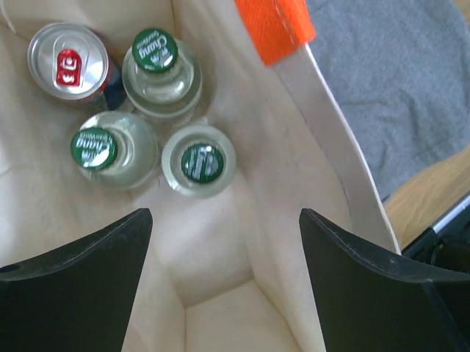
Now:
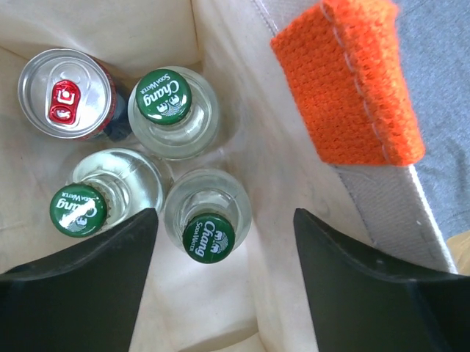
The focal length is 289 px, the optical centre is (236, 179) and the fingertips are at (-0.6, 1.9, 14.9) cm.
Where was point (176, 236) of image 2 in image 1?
[175, 171]
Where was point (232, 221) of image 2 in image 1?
[220, 152]
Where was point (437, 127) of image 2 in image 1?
[389, 80]
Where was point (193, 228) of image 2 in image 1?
[189, 156]
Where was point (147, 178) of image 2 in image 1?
[146, 136]
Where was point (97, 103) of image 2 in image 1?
[96, 69]
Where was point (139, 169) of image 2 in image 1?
[138, 126]
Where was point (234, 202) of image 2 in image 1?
[221, 145]
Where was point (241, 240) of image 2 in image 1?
[230, 179]
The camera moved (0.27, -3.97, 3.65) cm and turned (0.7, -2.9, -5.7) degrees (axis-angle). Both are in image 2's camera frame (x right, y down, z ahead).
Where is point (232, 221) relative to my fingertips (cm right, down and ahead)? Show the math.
Same point in image 1: (220, 152)
Lens distortion: small
With the camera's turn undone = (220, 152) rotated by (-0.7, 2.9, 5.7) degrees = (237, 155)
Disparity in y = 155 - 221 = -66 px
Pixels from centre = 155 - 179 = -24 px
Depth = (focal length · move down - pixels from centre · move ahead) / disparity = (289 · (-3.97) - (-24) · 3.65) / (-66) = (-1147.33 - (-87.6)) / (-66) = -1059.73 / (-66) = 16.1 cm
Right of the camera = (x - centre x) · depth / focal length = (232 - 236) · 16.1 / 289 = -0.2 cm
Down from the camera = (y - centre y) · depth / focal length = (221 - 179) · 16.1 / 289 = 2.3 cm
From the fingertips = (right, down, depth) - fingertips = (-0.2, 2.3, 16.1) - (-0.6, 1.9, 14.9) = (0.4, 0.4, 1.2) cm
Is that point where the fingertips would close? maybe
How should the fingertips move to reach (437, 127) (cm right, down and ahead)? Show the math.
Same point in image 1: (389, 80)
Lens distortion: small
With the camera's turn undone = (389, 80) rotated by (-0.7, 2.9, 5.7) degrees = (417, 98)
Disparity in y = 98 - 127 = -29 px
Pixels from centre = 98 - 179 = -81 px
Depth = (focal length · move down - pixels from centre · move ahead) / disparity = (289 · (-3.97) - (-81) · 3.65) / (-29) = (-1147.33 - (-295.65)) / (-29) = -851.68 / (-29) = 29.4 cm
Right of the camera ≈ 20.7 cm
Down from the camera ≈ -5.4 cm
From the fingertips = (right, down, depth) - fingertips = (20.7, -5.4, 29.4) - (-0.6, 1.9, 14.9) = (21.3, -7.3, 14.5) cm
Is that point where the fingertips would close? no
